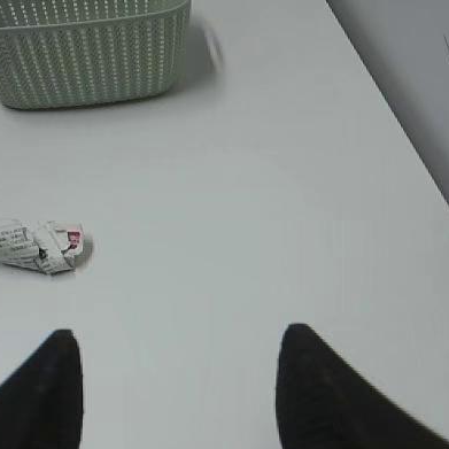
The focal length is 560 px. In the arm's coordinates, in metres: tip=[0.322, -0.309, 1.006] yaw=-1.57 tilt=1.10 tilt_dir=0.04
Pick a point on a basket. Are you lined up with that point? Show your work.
Basket: pixel (44, 54)
Where the gripper would land, going straight down: below the picture
Error right in the picture ≈ -0.122 m
Error up in the picture ≈ 0.382 m
Picture right, in the arm's axes = (cos(yaw), sin(yaw)) = (cos(-1.57), sin(-1.57)) = (0.001, -1.000)
Picture up, in the arm's axes = (-sin(yaw), cos(yaw)) = (1.000, 0.001)
Move = error right * picture right + error up * picture up = -0.122 * (0.001, -1.000) + 0.382 * (1.000, 0.001) = (0.382, 0.122) m
New position = tip + move = (0.322, -0.309) + (0.382, 0.122) = (0.704, -0.187) m
Length of the move = sqrt(0.382^2 + 0.122^2) = 0.401 m
Lined up (within 0.02 m)? 0.401 >= 0.02, so no
